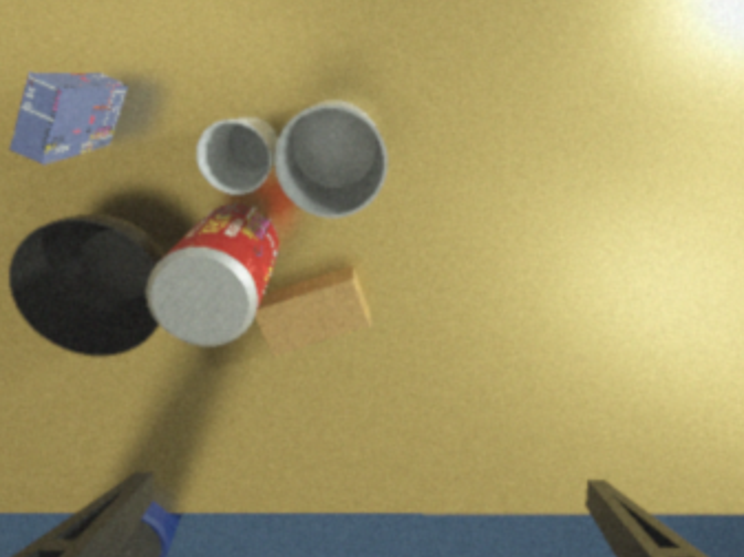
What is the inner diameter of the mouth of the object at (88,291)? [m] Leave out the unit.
0.105
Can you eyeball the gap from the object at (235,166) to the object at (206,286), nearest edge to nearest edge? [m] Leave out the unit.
0.024
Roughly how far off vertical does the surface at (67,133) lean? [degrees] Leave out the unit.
0
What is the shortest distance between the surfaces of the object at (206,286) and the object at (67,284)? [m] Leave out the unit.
0.013
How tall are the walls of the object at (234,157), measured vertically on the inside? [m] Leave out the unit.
0.068
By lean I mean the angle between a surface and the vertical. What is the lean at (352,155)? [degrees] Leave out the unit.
90
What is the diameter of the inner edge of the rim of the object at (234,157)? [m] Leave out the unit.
0.044
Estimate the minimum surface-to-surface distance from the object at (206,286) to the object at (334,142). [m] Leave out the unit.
0.043
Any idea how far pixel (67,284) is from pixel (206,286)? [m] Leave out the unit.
0.182
